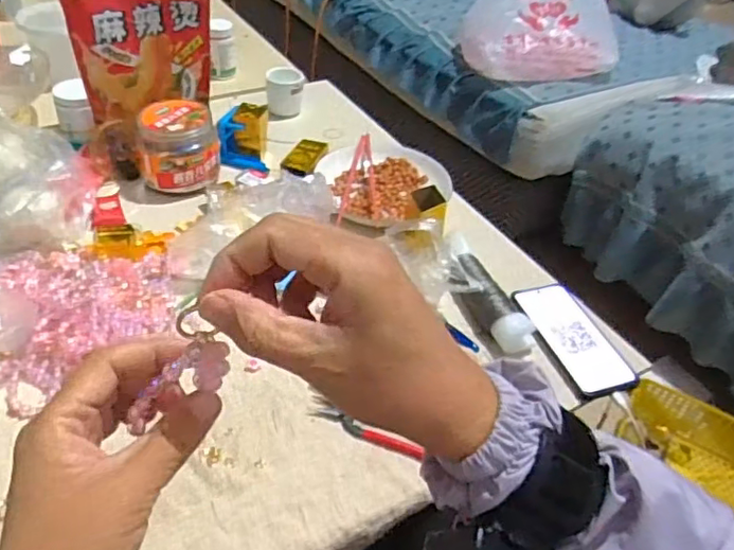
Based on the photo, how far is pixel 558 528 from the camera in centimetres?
28.2

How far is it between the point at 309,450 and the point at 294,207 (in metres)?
0.303

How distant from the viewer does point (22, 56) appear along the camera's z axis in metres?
0.952

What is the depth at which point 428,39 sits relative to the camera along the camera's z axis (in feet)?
4.978

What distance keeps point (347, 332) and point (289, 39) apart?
1.950 metres

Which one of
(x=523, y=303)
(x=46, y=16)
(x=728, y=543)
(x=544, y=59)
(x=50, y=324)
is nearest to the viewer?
(x=728, y=543)

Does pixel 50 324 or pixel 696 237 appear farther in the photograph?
pixel 696 237

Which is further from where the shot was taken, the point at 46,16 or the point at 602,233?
the point at 602,233

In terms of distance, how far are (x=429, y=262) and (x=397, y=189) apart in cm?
19.9

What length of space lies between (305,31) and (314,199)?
1387 millimetres

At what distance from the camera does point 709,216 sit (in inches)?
44.49

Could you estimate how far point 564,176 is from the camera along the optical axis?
4.440 feet

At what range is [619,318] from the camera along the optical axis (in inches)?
51.81

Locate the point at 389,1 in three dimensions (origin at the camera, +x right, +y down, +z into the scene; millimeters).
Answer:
(61, -744, 1658)

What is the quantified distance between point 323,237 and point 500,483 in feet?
0.426

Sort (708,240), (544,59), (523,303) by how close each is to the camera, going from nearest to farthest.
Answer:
1. (523,303)
2. (708,240)
3. (544,59)

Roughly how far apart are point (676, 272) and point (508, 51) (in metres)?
0.567

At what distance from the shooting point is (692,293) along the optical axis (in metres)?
1.181

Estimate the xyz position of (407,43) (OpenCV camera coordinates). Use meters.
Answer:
(0.101, -0.582, 1.540)

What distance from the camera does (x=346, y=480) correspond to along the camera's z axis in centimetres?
57.0

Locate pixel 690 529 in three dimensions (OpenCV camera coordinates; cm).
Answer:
(14.2, 11.1, 27.9)

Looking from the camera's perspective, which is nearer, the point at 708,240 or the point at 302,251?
the point at 302,251

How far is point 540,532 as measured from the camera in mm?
281
